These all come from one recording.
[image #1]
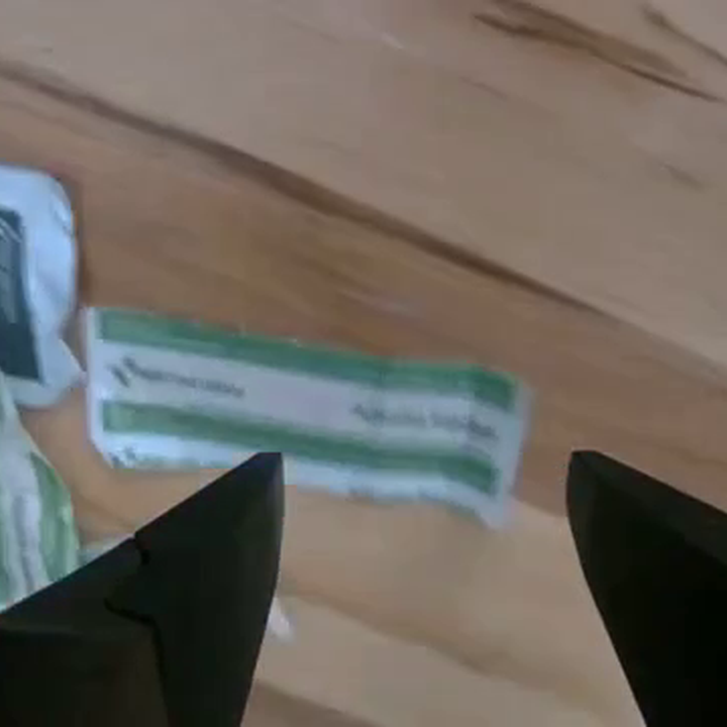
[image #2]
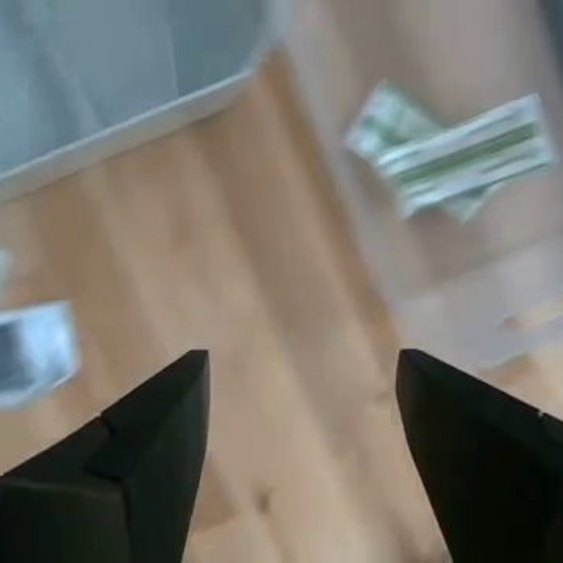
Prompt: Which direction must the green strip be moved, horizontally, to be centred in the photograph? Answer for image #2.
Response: left

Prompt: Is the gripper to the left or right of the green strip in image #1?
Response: right

